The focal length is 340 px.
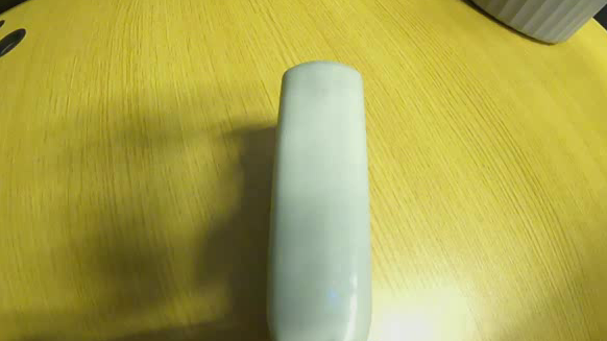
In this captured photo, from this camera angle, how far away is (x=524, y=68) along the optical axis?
24.7 cm

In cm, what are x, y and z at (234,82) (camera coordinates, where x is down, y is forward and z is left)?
(-6.3, 20.1, 4.4)

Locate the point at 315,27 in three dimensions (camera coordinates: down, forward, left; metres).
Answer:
(-0.125, 0.234, -0.008)

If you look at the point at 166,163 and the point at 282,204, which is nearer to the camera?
the point at 282,204

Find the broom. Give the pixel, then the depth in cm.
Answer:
(319, 230), 10.1 cm

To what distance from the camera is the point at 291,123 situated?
11.9 cm

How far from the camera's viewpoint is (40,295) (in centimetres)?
13.2

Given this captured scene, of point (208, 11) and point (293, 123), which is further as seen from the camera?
point (208, 11)

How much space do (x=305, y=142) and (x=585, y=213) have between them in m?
0.226

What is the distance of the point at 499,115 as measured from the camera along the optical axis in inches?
8.41

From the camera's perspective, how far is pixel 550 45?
28.0 centimetres

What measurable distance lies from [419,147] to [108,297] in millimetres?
199

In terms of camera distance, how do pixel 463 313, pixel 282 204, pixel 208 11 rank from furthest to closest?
pixel 208 11 > pixel 463 313 > pixel 282 204

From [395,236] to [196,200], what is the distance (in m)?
0.105

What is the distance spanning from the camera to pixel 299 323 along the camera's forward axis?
0.090 m

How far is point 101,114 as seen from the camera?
7.17 inches

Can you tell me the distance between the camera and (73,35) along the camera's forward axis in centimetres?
21.6

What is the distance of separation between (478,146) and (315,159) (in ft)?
0.462
